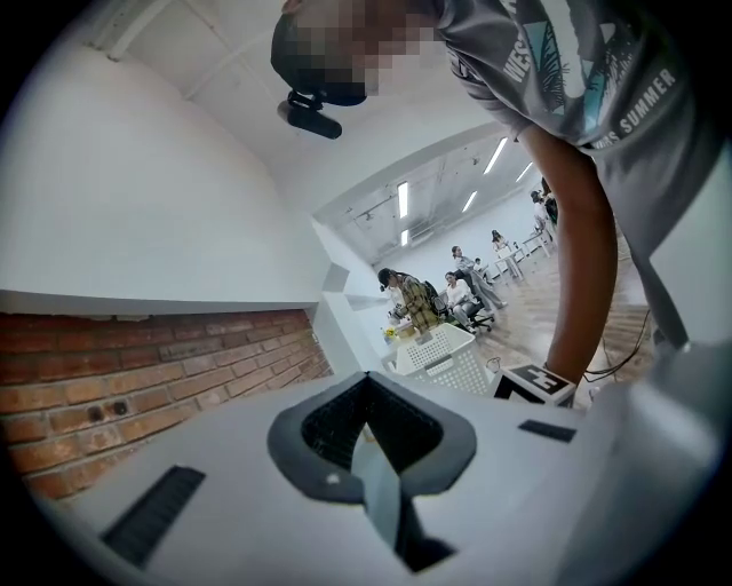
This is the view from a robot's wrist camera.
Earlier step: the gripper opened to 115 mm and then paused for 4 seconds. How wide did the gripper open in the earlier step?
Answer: 115 mm
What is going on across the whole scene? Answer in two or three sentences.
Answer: A person wearing a dark cap with a device attached to it leans in from the upper right, one arm reaching down near a black-and-white patterned marker. Dark gripper jaws are in the foreground, with a white perforated container just beyond them and a brick surface to the left. In the background, several people stand or sit in a large white room with long ceiling lights.
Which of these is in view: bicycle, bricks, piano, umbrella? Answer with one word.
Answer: Bricks
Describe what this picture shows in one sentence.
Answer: A fisheye view past a dark gripper shows a person in a grey T-shirt leaning over a pale surface, with more people in a bright room behind.
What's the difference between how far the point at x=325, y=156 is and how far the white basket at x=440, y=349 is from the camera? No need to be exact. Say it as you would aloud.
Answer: Sixty-one centimetres.
